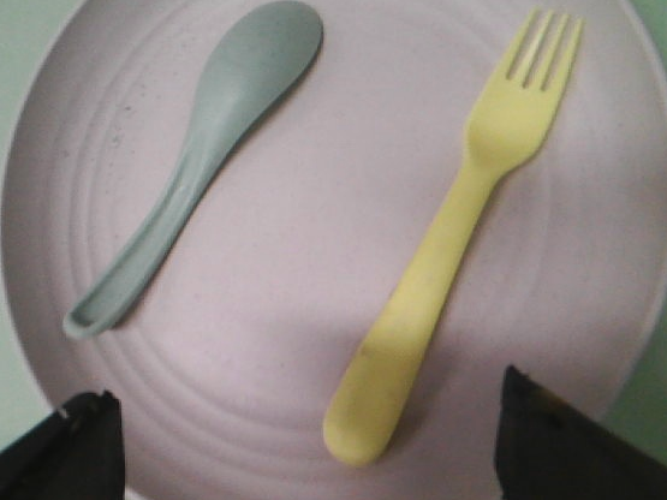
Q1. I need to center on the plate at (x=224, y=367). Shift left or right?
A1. Looks like left.

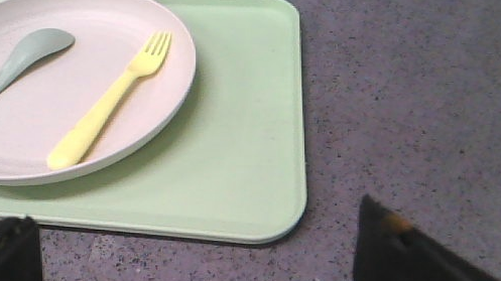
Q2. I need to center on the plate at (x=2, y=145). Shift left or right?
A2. Looks like left.

